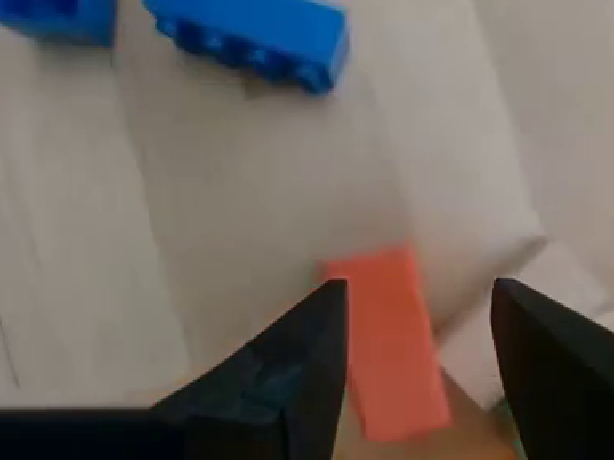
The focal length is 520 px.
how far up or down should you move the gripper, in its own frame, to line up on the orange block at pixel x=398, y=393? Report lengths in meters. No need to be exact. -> down: 0.06 m
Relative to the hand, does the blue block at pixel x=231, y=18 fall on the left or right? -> left
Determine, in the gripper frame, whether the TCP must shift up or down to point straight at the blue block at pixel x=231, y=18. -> up
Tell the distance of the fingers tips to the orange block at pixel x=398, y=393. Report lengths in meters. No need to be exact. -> 0.07 m
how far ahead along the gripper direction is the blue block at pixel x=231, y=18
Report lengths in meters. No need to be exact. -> 0.08 m
